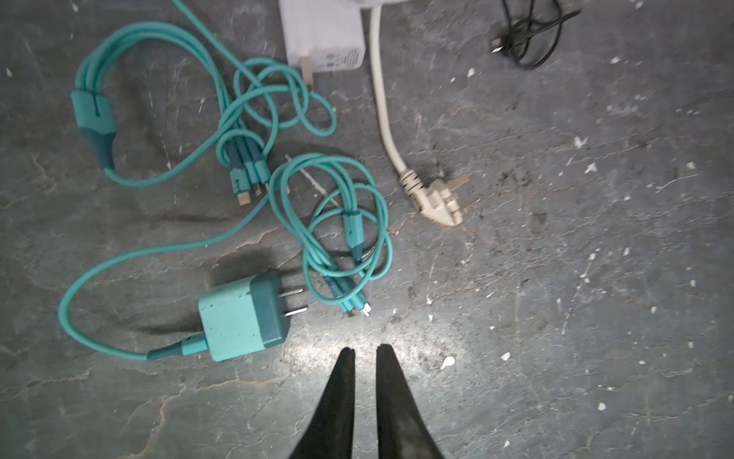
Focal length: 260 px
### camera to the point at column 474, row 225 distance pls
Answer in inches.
8.2 in

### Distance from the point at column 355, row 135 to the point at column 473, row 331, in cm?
17.5 cm

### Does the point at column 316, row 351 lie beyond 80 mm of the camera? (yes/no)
yes

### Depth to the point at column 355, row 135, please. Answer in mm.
190 mm

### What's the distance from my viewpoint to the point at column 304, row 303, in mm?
189 mm

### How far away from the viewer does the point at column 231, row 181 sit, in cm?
17.8 cm

